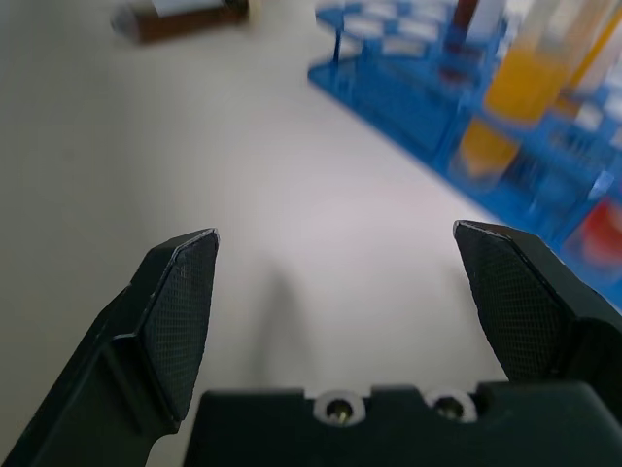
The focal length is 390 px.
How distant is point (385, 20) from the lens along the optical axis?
0.812 feet

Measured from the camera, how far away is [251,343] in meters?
0.141

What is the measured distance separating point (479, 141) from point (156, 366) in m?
0.191

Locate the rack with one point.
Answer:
(429,92)

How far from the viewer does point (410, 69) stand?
20.8 cm

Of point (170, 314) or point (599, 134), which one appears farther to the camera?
point (599, 134)

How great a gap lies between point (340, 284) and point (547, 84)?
12.7 cm

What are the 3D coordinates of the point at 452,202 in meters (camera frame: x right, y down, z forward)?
(0.078, -0.016, 0.207)

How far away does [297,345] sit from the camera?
143 mm

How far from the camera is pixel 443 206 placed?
20.4cm

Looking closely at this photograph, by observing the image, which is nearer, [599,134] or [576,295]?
[576,295]

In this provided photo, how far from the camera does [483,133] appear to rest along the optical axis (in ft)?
0.643

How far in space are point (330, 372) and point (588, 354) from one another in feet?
0.296

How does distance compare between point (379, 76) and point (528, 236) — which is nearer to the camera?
point (528, 236)

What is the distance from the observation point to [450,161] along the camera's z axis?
0.215 meters

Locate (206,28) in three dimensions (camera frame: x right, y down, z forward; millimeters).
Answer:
(-78, -160, 300)

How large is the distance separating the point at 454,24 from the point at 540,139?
112mm

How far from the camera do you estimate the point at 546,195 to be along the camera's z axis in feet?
0.614
